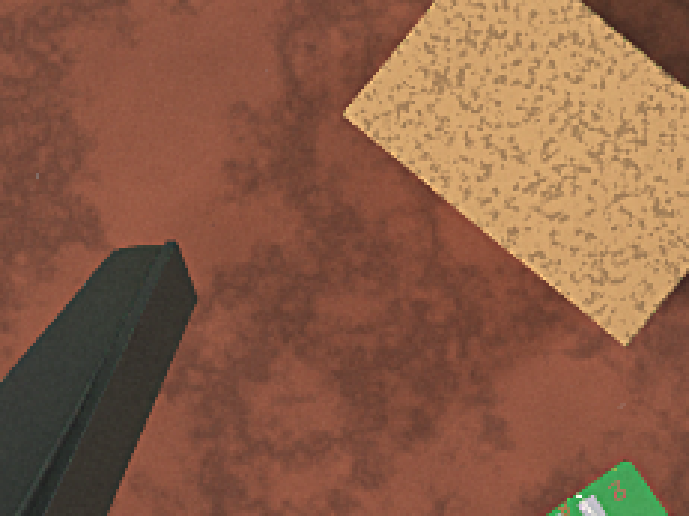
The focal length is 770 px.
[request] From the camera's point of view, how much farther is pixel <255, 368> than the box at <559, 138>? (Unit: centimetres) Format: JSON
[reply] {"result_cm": 8.9}
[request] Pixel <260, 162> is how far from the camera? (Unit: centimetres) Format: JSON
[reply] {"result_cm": 27.8}
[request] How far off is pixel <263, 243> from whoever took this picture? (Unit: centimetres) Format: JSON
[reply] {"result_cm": 28.0}
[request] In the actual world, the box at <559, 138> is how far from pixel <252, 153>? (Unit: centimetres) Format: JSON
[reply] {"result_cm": 12.0}
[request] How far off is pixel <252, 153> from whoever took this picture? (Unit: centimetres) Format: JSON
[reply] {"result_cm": 27.8}
